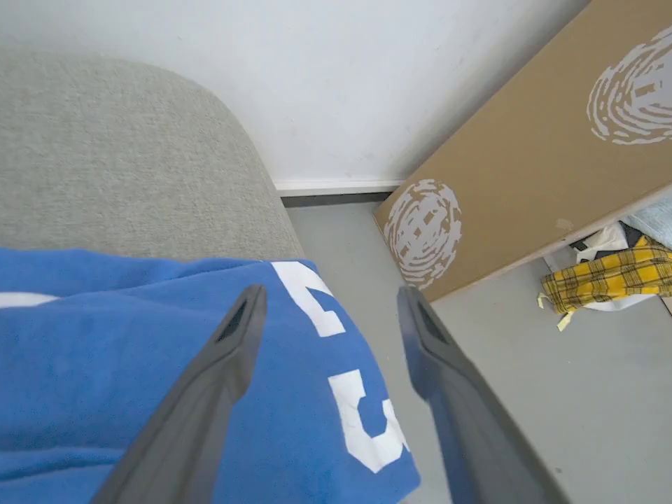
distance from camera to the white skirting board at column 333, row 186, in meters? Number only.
0.686
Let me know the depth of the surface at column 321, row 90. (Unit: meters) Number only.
0.458
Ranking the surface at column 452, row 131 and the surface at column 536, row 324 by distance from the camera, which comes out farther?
surface at column 536, row 324
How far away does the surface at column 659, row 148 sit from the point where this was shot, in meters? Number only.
0.380
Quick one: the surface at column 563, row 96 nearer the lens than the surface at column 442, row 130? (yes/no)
yes
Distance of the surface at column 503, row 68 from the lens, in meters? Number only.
0.554
